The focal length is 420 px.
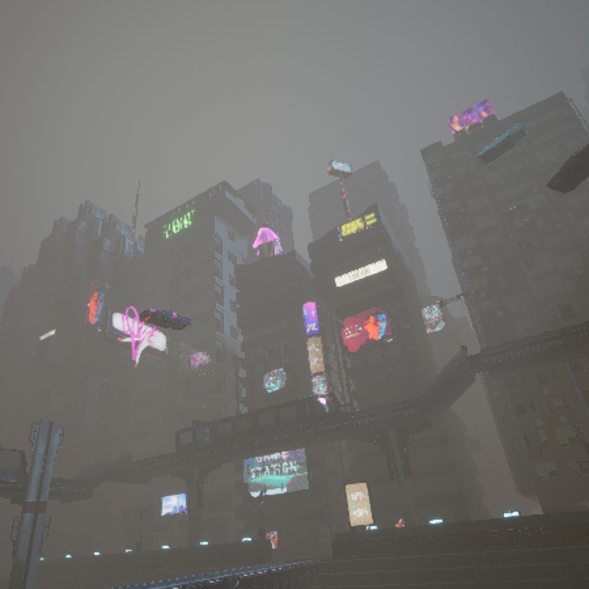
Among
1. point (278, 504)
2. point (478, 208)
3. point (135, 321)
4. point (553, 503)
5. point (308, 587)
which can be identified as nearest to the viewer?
point (308, 587)

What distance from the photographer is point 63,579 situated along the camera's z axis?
49642 millimetres

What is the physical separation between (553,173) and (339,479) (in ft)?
154

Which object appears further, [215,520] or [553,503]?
[215,520]

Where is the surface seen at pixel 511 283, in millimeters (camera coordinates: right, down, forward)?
(24991, -1044, 50042)

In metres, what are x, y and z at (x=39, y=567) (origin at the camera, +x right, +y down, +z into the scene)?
(-34.87, 37.40, 53.15)

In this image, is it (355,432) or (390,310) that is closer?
(355,432)

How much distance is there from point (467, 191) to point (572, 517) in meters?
40.4

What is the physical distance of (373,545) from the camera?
35.1 metres

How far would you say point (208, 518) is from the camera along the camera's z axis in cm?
6025

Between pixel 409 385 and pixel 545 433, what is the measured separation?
14691mm

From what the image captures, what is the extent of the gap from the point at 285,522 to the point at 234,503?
37.8ft

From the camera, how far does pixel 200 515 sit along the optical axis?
161 ft

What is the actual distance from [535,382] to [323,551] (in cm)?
3013

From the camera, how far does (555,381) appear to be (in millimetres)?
43668

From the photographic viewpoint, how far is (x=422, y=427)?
4049cm

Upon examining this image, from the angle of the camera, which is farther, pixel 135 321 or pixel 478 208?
pixel 135 321

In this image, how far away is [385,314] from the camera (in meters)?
53.6

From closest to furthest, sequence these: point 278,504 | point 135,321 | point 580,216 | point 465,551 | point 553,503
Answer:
point 465,551 → point 553,503 → point 580,216 → point 278,504 → point 135,321

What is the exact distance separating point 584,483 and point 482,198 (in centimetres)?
3487

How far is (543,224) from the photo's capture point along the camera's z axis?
51.3m

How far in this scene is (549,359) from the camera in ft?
124

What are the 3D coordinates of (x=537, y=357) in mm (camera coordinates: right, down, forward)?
(20995, 5690, 37101)
